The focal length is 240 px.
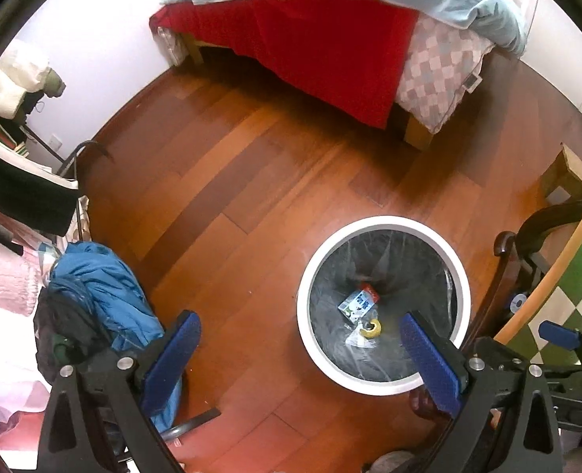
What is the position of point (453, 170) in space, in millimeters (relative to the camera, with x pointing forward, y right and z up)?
(647, 531, 221)

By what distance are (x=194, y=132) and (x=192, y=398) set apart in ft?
3.15

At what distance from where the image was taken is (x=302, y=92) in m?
0.88

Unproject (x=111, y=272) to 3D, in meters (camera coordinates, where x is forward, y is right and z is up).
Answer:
(0.479, -0.448, -0.086)

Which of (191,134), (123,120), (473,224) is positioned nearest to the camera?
(473,224)

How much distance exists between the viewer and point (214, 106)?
3.073 ft

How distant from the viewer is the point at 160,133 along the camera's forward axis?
0.94m

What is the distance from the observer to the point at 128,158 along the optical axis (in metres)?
0.92

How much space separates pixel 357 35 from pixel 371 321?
709 millimetres

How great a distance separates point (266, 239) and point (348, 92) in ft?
1.63

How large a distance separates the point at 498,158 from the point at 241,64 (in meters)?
1.30

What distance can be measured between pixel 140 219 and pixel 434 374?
931 mm

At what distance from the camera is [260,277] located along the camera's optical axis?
2.032ft

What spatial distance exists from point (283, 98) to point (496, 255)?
958 millimetres

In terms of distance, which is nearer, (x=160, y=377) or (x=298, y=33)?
(x=160, y=377)

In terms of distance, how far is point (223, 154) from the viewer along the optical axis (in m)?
0.80

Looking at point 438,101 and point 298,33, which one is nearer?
point 438,101

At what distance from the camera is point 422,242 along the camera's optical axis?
32.6cm

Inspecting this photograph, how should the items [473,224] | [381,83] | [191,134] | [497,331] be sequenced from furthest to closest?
[191,134]
[473,224]
[381,83]
[497,331]

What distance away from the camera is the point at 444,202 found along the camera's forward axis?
2.015 feet

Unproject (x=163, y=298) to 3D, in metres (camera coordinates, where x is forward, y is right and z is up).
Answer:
(0.638, -0.383, -0.182)

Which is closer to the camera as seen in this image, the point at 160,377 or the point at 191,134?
the point at 160,377

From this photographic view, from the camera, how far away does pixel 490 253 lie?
1.745 feet
